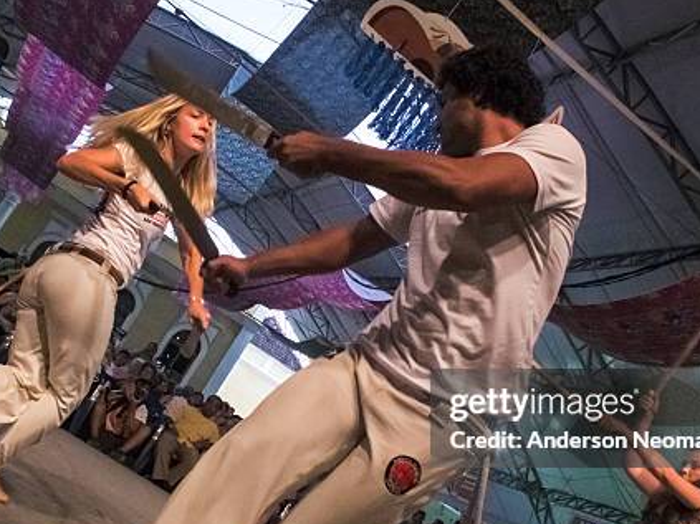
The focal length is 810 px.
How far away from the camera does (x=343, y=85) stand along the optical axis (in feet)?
31.4

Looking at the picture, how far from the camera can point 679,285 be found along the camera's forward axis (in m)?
6.94

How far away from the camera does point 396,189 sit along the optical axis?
158cm

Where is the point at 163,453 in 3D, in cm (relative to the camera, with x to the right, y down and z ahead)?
(-243, 250, 1047)

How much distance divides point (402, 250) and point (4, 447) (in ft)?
45.1

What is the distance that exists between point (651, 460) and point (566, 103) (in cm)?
783

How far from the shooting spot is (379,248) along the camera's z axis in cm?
229

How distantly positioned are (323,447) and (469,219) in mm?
622

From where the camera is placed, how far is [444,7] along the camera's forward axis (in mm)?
6198

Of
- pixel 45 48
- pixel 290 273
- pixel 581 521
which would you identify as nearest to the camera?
pixel 290 273

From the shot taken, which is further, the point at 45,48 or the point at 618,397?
the point at 45,48

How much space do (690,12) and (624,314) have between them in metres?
3.40

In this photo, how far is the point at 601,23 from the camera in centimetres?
957

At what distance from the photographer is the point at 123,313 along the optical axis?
29.7 metres

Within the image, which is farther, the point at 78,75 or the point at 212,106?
the point at 78,75

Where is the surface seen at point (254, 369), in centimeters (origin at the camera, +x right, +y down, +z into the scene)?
(-377, 423, 3182)

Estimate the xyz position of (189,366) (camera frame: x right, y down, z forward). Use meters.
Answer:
(-5.77, 3.75, 29.06)

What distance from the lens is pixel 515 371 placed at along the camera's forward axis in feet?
6.21

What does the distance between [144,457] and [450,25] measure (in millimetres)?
7262

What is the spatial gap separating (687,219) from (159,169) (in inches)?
392

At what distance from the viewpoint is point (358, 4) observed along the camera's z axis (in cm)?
764

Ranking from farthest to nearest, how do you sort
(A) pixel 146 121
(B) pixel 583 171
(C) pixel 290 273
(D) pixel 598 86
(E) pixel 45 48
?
(E) pixel 45 48 → (D) pixel 598 86 → (A) pixel 146 121 → (C) pixel 290 273 → (B) pixel 583 171

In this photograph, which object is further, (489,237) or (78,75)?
(78,75)
